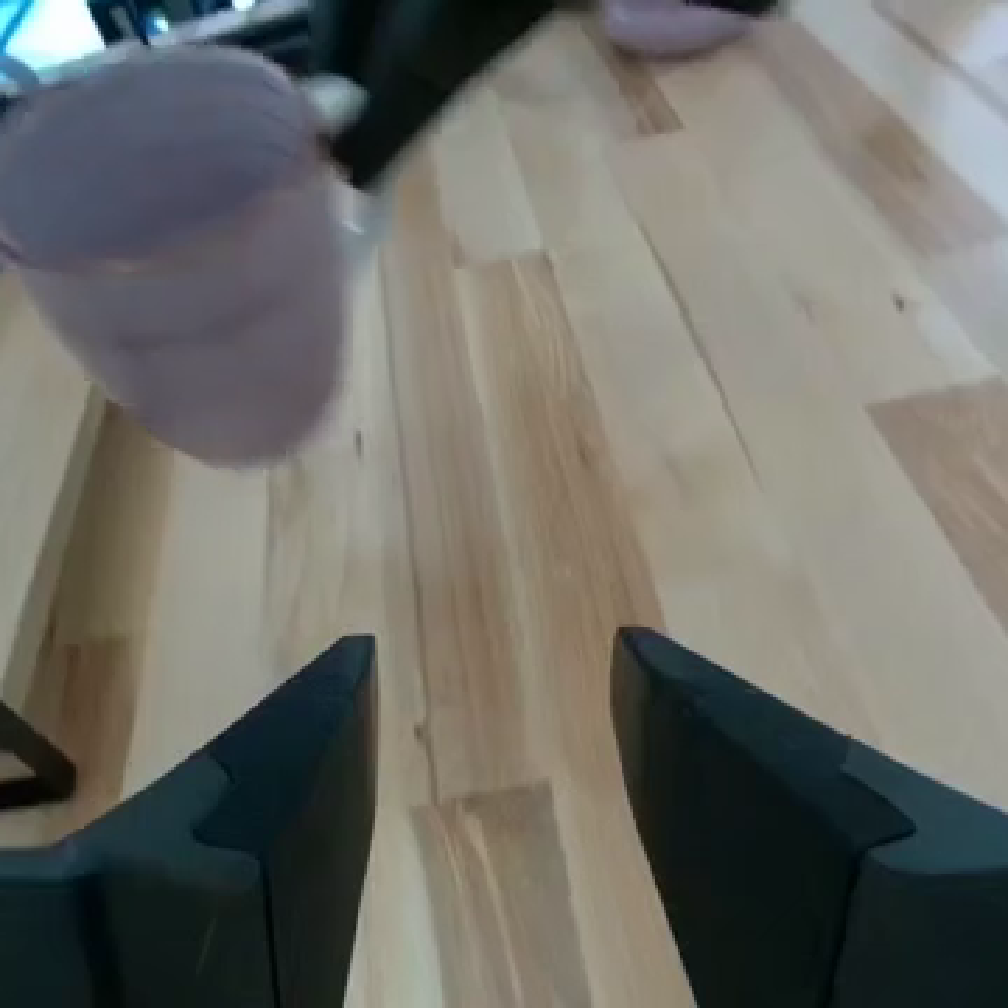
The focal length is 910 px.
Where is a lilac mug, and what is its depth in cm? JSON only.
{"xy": [152, 177], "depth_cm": 24.3}
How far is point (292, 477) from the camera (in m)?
0.360
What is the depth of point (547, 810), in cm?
24.6
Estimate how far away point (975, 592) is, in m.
0.258
